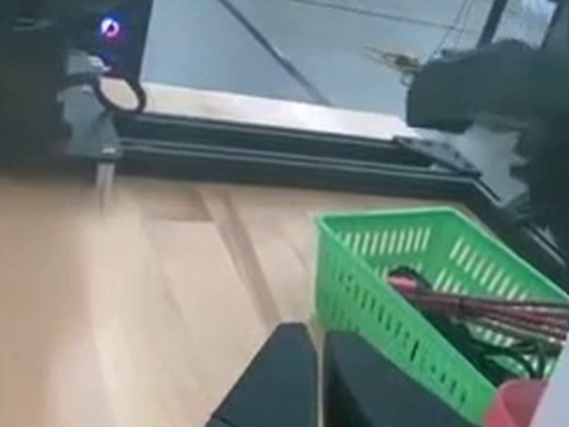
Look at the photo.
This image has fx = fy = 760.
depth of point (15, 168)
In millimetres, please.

494

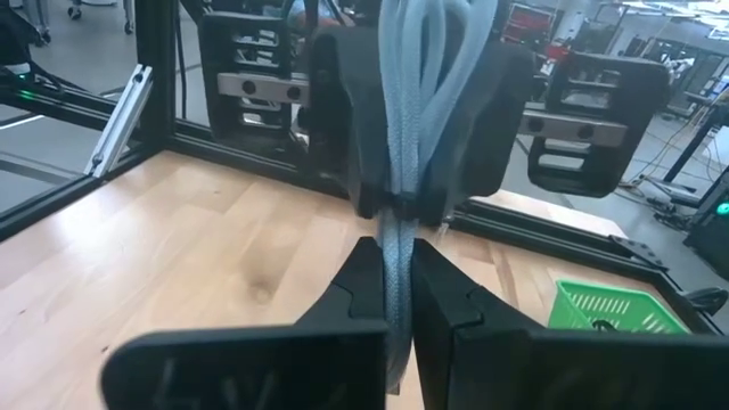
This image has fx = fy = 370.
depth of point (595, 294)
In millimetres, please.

372

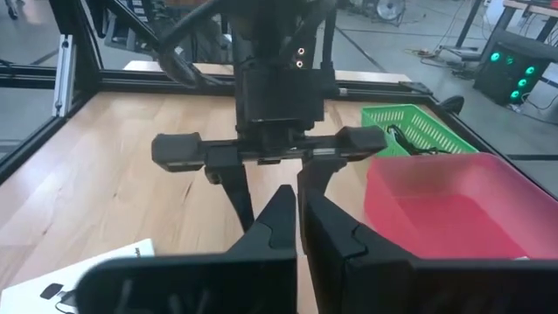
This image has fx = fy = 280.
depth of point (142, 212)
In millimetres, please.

333

